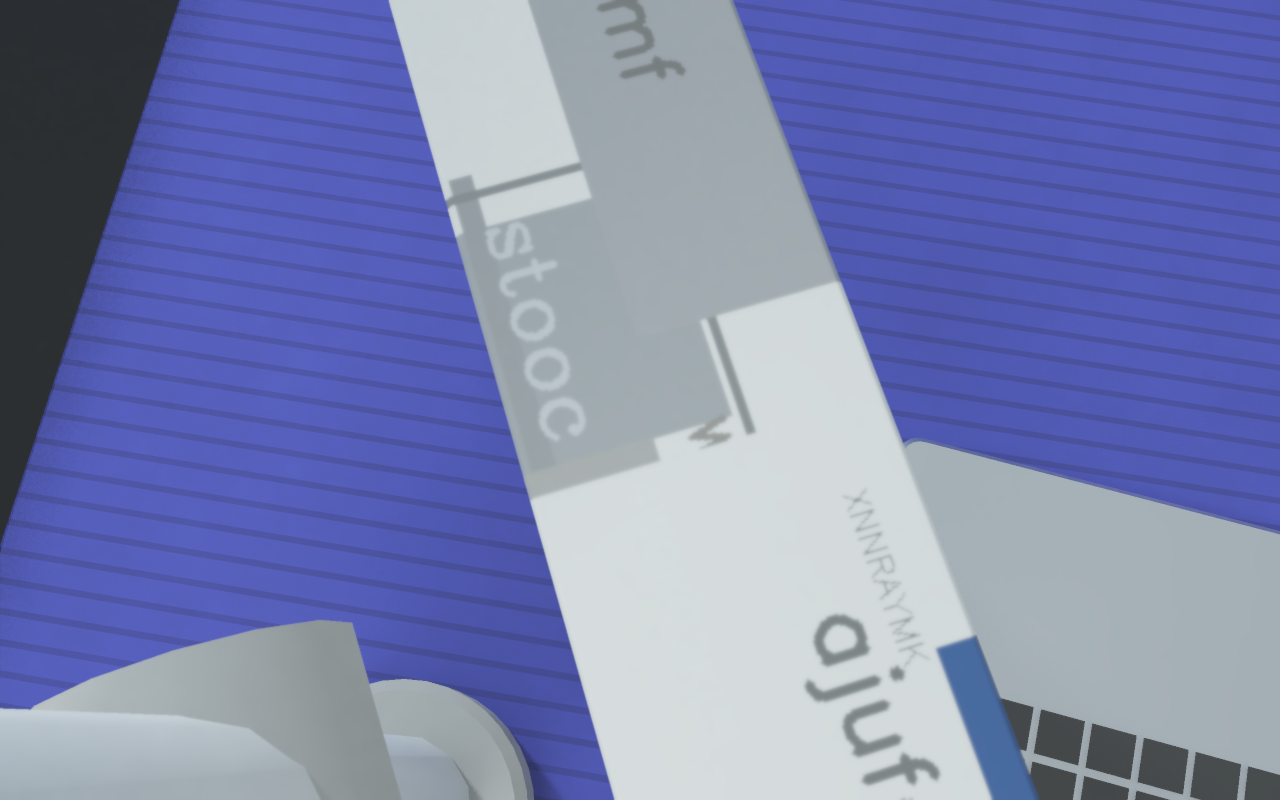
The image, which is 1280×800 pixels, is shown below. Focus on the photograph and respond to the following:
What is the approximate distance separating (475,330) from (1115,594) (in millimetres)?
272

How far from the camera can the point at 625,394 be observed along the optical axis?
0.168 meters

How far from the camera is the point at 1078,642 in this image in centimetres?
43.7

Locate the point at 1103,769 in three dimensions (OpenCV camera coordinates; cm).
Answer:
(16.8, 13.4, 42.2)

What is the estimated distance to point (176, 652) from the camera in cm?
22.0

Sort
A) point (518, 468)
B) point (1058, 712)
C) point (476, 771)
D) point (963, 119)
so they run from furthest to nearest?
point (963, 119) → point (518, 468) → point (1058, 712) → point (476, 771)

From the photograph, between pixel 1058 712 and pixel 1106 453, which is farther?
pixel 1106 453

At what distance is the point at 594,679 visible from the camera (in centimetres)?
15.6

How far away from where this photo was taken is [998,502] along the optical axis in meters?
0.452

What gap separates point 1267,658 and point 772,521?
1.169 feet

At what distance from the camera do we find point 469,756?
40.2 centimetres

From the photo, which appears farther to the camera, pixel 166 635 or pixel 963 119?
pixel 963 119

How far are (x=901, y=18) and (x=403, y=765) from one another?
39.3 centimetres

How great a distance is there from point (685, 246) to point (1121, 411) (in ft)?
1.170

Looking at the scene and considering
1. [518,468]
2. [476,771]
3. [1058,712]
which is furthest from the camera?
[518,468]

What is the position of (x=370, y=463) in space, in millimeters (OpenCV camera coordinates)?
(-108, 25, 468)

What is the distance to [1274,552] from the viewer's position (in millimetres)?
447

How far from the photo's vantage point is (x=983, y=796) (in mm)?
152

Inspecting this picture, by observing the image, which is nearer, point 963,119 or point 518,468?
point 518,468

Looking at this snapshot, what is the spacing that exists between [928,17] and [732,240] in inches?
15.85

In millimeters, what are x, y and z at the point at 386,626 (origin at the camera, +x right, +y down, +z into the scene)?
(-98, 87, 449)

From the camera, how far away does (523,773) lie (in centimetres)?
40.6

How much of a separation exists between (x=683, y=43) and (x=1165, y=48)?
0.423 m
